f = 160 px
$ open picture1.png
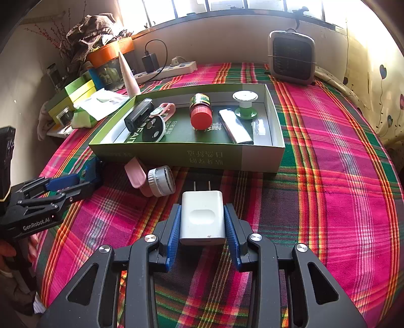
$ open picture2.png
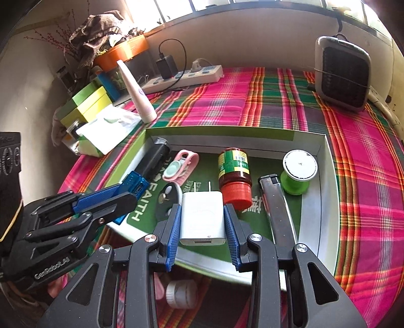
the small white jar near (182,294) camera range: 9.0 cm
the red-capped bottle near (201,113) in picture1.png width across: 2.8 cm
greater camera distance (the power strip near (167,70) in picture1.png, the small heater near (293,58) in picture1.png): the power strip
